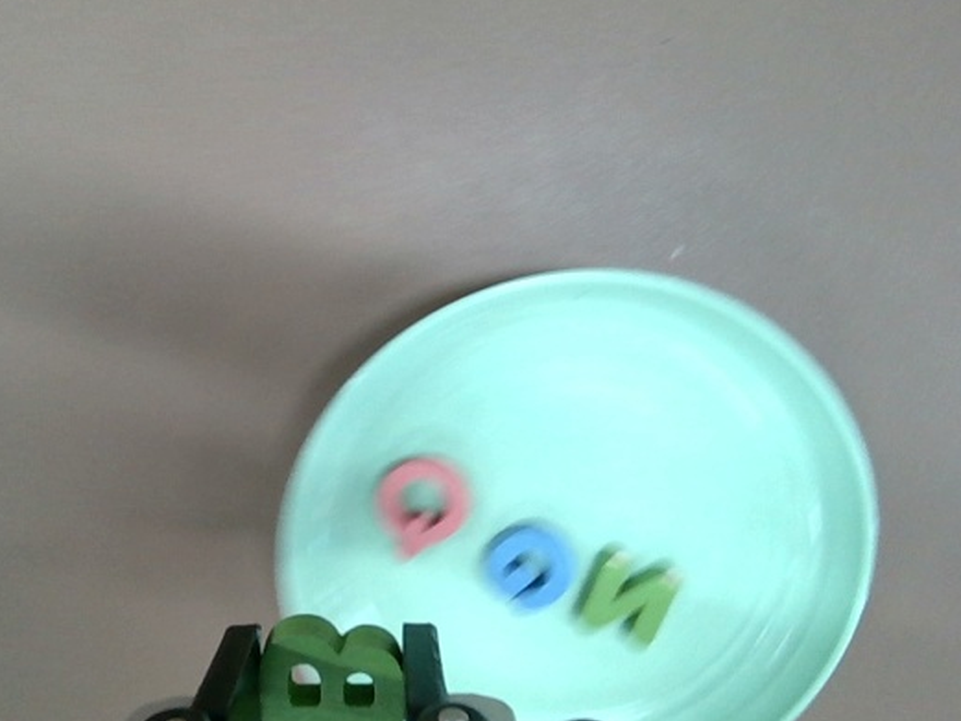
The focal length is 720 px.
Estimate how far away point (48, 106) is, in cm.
23.7
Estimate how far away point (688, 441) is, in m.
0.248
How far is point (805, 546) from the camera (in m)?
0.248
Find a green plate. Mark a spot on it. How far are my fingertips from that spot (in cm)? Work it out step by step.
Where the fingertips would meet: pixel (329, 662), depth ≈ 16.4 cm
Green plate: pixel (633, 410), depth ≈ 24.6 cm
Ahead = object depth − fingertip depth = 24.6 − 16.4 = 8.2 cm
Right of the fingertips ≈ 10.0 cm
Down from the fingertips ≈ -5.7 cm
Distance = √(ahead² + right² + down²) = √(8.2² + 10.0² + (-5.7)²) = 14.1 cm
